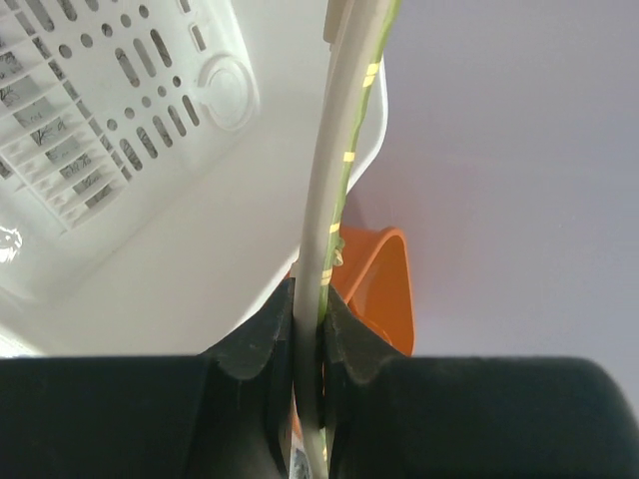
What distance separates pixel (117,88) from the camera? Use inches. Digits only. 12.0
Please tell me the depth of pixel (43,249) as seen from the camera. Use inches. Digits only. 11.4
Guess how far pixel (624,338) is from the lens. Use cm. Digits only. 49.7
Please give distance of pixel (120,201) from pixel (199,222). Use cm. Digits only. 6.8
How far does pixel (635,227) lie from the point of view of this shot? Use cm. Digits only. 39.5
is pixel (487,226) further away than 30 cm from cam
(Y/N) Y
